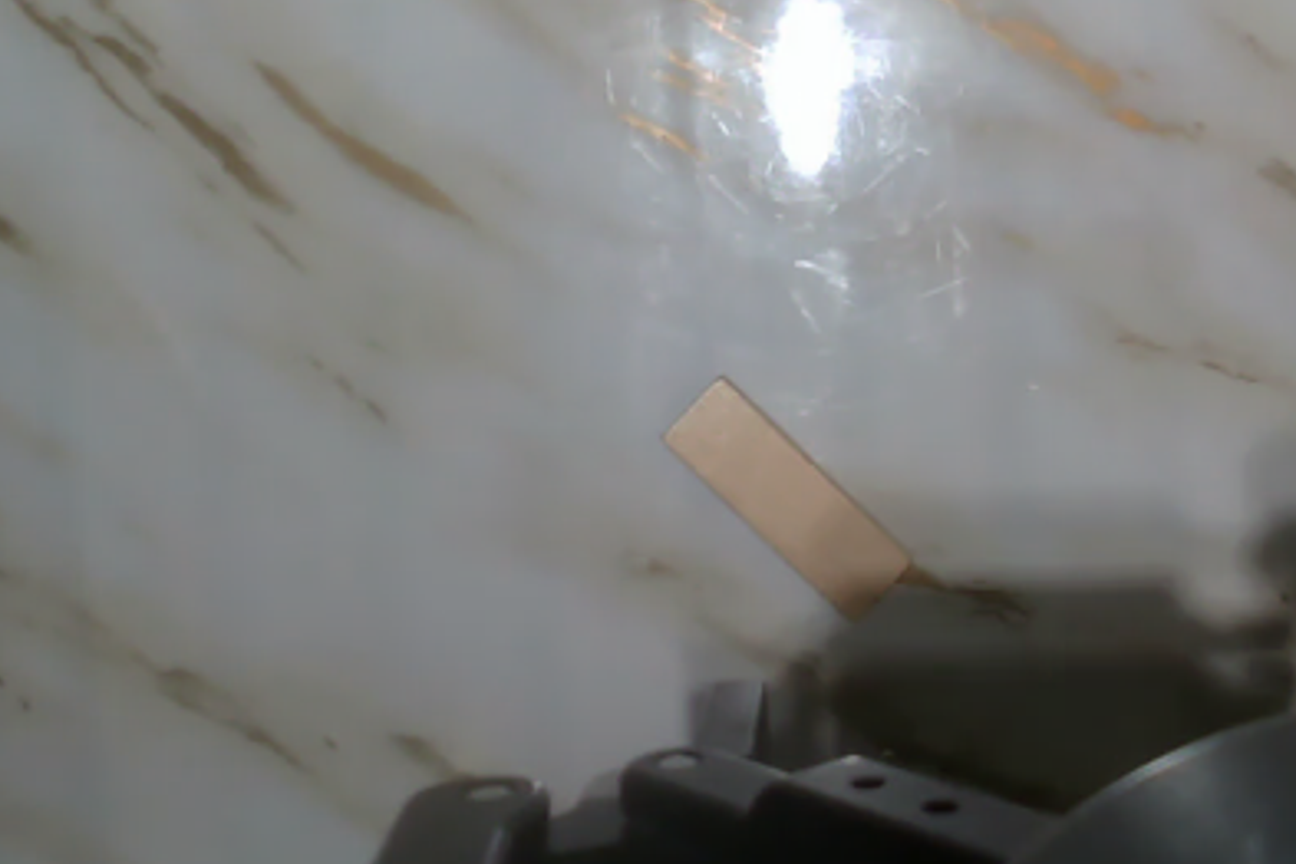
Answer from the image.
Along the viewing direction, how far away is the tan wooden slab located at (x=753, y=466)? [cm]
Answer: 42.6 cm.
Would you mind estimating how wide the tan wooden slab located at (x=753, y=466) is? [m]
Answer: 0.026 m.
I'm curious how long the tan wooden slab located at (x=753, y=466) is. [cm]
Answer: 7.6 cm.
